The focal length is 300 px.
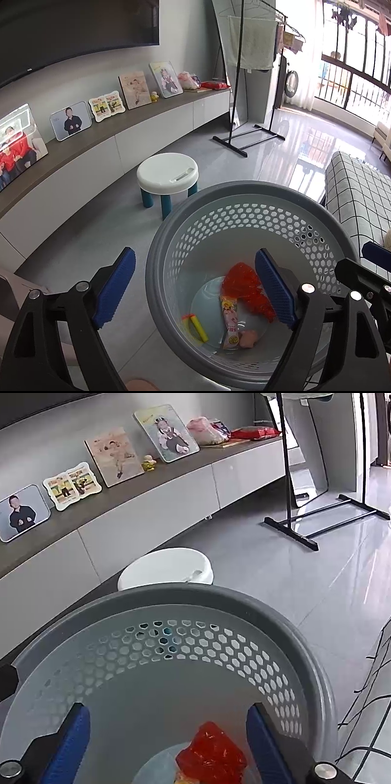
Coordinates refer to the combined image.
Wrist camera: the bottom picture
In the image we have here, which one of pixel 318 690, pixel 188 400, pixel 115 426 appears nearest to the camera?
pixel 318 690

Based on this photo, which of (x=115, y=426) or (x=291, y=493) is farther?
(x=291, y=493)

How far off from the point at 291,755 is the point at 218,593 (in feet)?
0.61

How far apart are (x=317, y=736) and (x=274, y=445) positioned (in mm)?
1309

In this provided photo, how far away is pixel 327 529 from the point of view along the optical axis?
50.02 inches

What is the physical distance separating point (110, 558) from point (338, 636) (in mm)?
686

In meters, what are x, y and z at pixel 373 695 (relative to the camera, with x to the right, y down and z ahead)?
(0.140, 0.075, 0.193)

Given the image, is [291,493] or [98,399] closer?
[98,399]

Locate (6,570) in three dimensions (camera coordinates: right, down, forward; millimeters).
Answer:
(-444, -60, 625)

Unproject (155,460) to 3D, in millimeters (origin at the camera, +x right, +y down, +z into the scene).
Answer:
(-139, -491, 1072)

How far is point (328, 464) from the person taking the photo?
63.59 inches

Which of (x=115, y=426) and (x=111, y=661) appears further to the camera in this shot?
(x=115, y=426)

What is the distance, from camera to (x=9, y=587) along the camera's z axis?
24.91 inches

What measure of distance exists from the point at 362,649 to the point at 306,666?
2.261 ft

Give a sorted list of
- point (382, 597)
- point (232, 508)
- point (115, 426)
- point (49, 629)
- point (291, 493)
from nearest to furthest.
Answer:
point (49, 629)
point (382, 597)
point (115, 426)
point (291, 493)
point (232, 508)

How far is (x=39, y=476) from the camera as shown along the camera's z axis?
2.840ft

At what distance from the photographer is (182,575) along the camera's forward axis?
77.6 centimetres

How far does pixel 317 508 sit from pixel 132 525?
105.3cm

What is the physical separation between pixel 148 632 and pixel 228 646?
0.08 meters

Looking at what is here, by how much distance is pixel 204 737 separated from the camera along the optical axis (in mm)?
342

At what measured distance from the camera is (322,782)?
63mm

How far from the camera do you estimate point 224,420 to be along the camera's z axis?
1363 millimetres

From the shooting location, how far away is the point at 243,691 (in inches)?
11.37
